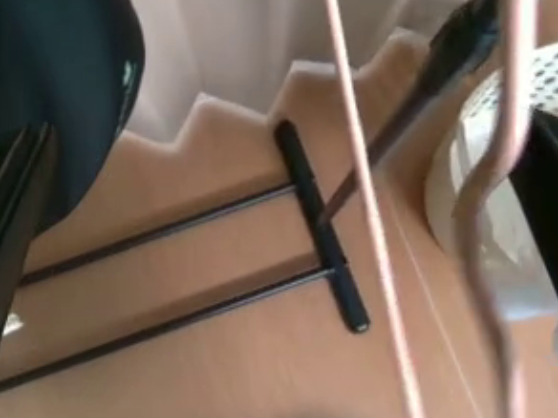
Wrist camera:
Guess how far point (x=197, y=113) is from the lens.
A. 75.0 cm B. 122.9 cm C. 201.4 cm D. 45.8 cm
B
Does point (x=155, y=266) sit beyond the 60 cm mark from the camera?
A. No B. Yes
B
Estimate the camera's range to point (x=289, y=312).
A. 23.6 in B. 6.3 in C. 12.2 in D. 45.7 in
D
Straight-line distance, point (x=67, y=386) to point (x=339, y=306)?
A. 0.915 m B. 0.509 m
B
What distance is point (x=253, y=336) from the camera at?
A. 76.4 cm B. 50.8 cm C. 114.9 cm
C
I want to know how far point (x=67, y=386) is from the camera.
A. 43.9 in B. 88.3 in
A
